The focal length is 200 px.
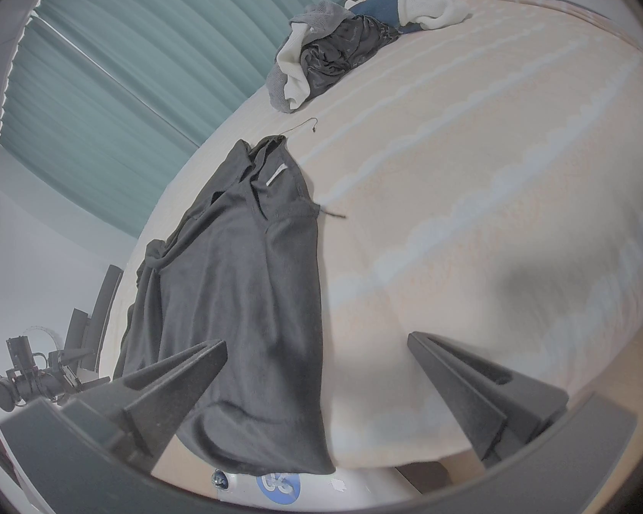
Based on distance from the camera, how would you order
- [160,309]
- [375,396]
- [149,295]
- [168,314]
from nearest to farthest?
[375,396], [168,314], [160,309], [149,295]

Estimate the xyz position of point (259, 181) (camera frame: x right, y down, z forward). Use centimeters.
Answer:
(-7.7, -9.3, 22.8)

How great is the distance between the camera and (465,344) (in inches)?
2.73

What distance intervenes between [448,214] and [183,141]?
1.951 metres

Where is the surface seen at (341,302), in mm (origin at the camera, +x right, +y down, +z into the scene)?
(11, 25, 109)

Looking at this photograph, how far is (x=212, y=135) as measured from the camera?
96.2cm

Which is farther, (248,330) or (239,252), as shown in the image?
(239,252)

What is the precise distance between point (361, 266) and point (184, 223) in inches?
14.12

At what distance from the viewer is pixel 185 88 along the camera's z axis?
97.0 cm

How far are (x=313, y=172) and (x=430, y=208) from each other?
116mm

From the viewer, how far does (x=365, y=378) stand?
85 millimetres

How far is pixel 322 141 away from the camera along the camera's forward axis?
7.70 inches

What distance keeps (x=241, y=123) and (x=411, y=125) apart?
621mm

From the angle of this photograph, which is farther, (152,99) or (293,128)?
(152,99)

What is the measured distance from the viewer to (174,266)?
0.290 meters

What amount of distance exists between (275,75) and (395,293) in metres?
0.395

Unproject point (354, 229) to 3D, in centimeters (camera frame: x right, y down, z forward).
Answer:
(2.1, -1.7, 12.5)

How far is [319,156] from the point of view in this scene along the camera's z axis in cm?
18.4

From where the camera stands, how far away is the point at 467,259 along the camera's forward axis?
81 millimetres

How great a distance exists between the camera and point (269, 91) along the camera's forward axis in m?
0.279

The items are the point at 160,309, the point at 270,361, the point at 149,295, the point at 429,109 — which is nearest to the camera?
the point at 270,361

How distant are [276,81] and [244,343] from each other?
15.48 inches

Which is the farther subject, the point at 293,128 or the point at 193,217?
the point at 193,217
